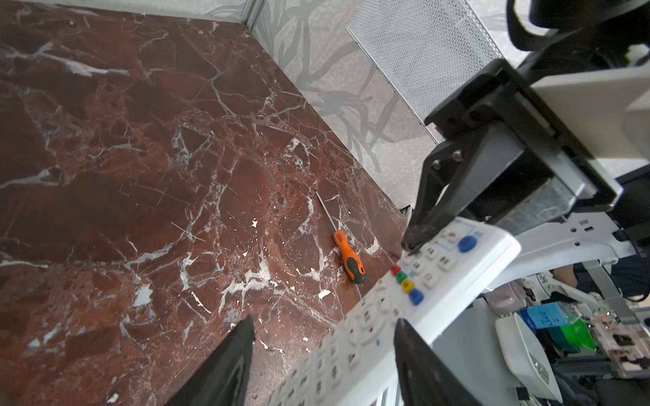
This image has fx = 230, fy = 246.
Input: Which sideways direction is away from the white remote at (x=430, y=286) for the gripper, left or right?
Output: left
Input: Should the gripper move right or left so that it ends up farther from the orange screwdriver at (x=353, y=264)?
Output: left
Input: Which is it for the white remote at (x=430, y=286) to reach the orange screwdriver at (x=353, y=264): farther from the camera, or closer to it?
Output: farther
